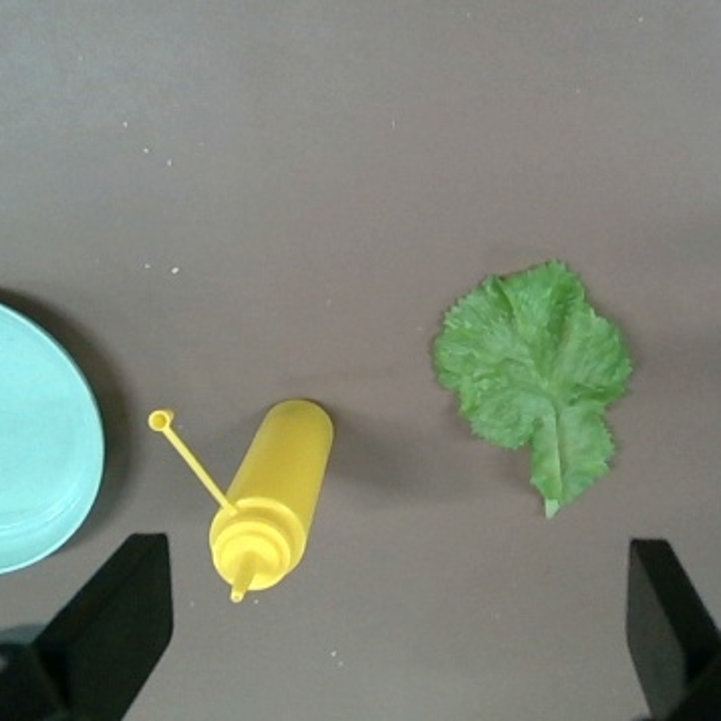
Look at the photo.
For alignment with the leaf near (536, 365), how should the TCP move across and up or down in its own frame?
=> 64 mm right, then 38 mm down
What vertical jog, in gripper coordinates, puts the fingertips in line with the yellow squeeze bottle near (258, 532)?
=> 88 mm down
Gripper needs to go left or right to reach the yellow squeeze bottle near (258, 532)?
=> left
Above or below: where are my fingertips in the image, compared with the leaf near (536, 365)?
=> below
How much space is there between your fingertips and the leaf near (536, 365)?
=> 340 mm
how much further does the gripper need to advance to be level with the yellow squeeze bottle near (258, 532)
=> 200 mm
